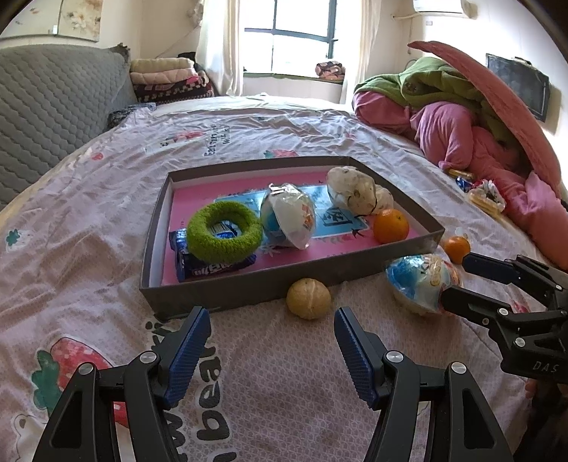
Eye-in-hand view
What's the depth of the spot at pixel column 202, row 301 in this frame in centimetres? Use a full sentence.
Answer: The camera is separated from the spot at pixel column 202, row 301 by 15.8 cm.
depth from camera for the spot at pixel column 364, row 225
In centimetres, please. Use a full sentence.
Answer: Relative to the camera, the spot at pixel column 364, row 225 sits at a depth of 26.7 cm.
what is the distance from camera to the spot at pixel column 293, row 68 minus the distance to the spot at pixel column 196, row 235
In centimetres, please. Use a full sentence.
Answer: From the viewpoint, the spot at pixel column 293, row 68 is farther than the spot at pixel column 196, row 235 by approximately 268.0 cm.
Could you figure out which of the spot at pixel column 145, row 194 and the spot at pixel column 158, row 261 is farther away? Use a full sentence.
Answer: Comparing the spot at pixel column 158, row 261 and the spot at pixel column 145, row 194, the more distant object is the spot at pixel column 145, row 194.
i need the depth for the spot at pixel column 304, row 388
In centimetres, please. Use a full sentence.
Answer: The estimated depth of the spot at pixel column 304, row 388 from the camera is 12.1 cm.
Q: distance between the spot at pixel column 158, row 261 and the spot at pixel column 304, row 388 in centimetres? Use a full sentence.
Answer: The segment joining the spot at pixel column 158, row 261 and the spot at pixel column 304, row 388 has a length of 16.2 cm.
